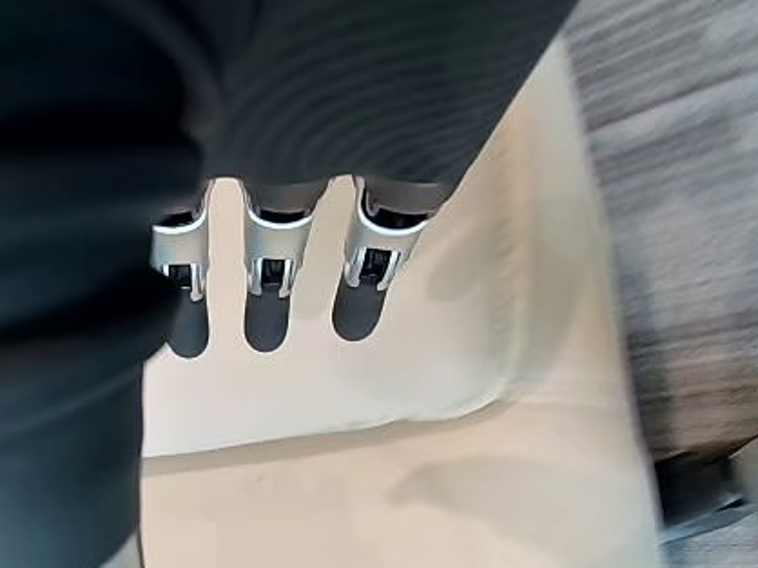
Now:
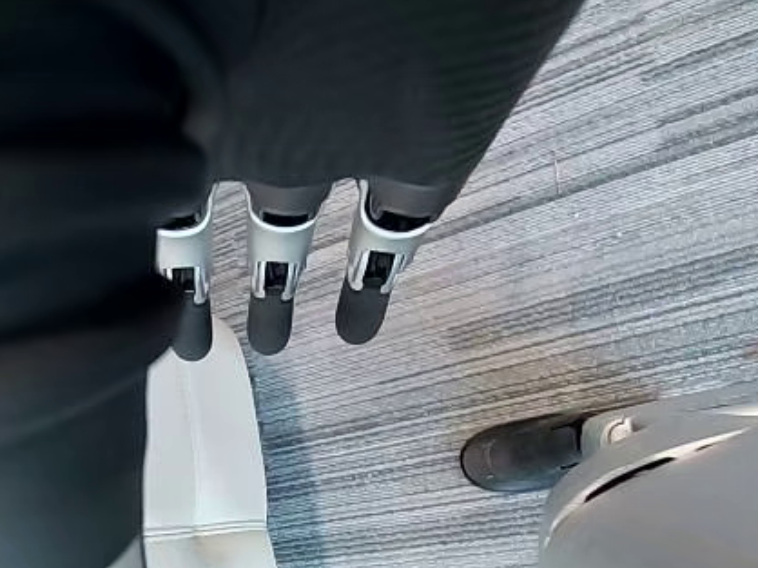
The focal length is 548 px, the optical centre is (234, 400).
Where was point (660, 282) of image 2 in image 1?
out of view
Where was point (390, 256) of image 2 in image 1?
on the gripper
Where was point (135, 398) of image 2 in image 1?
on the gripper
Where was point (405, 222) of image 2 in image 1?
on the gripper
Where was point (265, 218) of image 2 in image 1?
on the gripper
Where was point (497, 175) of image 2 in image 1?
out of view
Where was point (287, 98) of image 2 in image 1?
on the gripper
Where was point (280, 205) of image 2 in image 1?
on the gripper
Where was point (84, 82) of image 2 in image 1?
on the gripper
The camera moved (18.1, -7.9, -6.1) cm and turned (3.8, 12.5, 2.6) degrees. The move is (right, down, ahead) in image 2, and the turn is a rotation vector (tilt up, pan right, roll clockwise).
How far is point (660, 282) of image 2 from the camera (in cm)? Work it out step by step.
In image 1: out of view, so can't triangulate
Depth by eye ≈ 49.0 cm
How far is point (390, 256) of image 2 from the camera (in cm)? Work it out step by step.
In image 1: it moves with the camera, so can't triangulate
Depth by eye ≈ 13.9 cm
